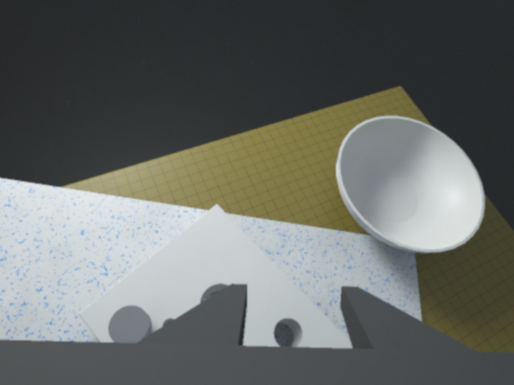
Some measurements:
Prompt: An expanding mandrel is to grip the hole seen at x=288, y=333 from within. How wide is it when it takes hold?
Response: Roughly 26 mm

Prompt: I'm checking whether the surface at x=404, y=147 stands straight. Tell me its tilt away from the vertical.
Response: Roughly 44 degrees

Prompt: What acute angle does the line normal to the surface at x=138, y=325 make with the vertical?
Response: Roughly 0 degrees

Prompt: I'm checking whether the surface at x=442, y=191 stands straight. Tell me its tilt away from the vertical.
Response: Roughly 49 degrees

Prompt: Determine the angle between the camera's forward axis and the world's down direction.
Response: Roughly 28 degrees

